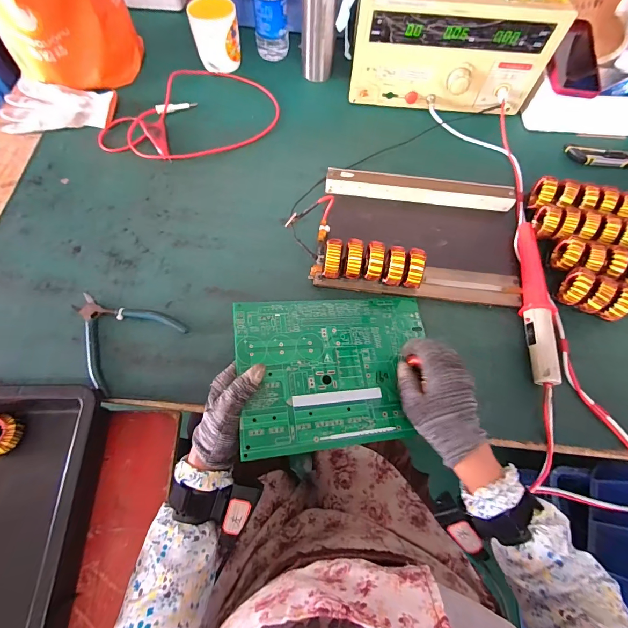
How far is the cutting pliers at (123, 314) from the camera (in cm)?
44.7
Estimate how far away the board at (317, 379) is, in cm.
41.7
